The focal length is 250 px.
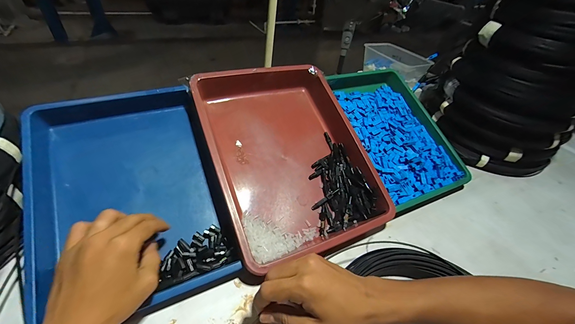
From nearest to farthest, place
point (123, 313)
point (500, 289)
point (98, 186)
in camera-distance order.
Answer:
1. point (123, 313)
2. point (500, 289)
3. point (98, 186)

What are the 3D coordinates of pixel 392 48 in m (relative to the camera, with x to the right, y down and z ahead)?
(0.312, -0.336, 0.749)

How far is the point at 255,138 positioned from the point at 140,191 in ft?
0.681

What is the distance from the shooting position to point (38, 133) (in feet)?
1.185

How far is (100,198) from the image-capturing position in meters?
0.358

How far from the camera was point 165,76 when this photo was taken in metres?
2.104

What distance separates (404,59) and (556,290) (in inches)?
25.02

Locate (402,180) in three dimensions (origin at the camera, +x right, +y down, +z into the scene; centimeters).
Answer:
(22.1, 3.6, 48.5)

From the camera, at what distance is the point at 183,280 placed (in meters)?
0.322

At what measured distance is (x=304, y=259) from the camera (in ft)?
0.911

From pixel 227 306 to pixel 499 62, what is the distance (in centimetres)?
64.9

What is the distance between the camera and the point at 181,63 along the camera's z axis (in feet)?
7.308

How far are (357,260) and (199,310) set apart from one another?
0.218 metres

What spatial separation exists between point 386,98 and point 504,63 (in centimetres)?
22.0

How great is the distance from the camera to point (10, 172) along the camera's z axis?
317mm

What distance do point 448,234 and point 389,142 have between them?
0.204m

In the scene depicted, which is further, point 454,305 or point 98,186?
point 98,186

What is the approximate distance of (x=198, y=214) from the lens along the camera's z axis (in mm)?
389

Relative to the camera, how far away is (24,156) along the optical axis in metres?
0.332

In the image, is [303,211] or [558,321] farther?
[303,211]

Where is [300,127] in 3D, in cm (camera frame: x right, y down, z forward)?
(2.7, -7.2, 51.9)

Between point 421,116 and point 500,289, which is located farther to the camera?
point 421,116

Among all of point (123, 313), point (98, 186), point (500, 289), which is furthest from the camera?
point (98, 186)
